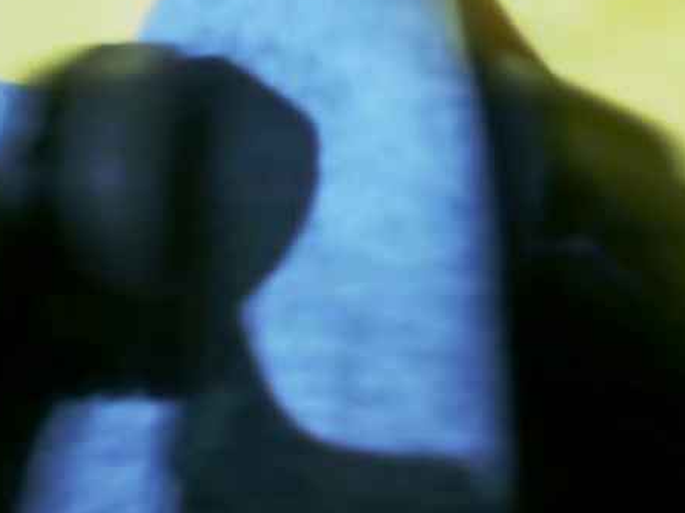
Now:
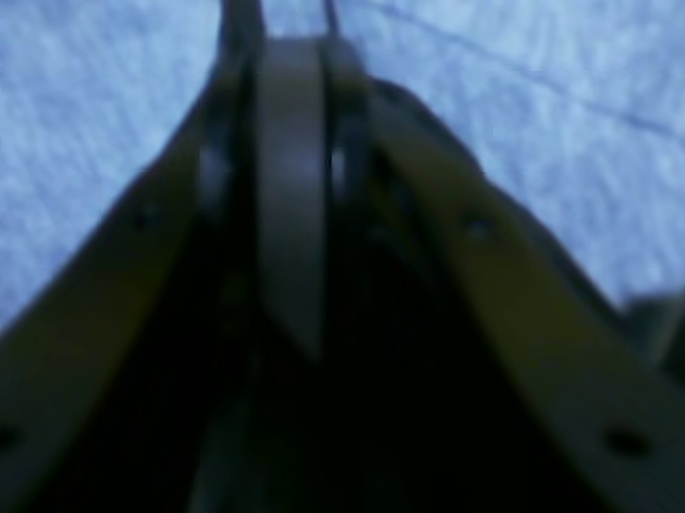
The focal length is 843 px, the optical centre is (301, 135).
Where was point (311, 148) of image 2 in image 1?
moved
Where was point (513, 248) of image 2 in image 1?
on the gripper
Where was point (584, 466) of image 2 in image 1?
on the gripper
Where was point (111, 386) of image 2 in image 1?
on the gripper
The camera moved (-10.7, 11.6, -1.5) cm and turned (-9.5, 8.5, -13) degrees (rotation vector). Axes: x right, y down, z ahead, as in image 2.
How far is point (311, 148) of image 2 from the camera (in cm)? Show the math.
In image 1: it moved, so can't triangulate
Estimated depth ≈ 9.5 cm
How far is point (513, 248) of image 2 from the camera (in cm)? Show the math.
In image 1: it moves with the camera, so can't triangulate
Estimated depth ≈ 8.0 cm
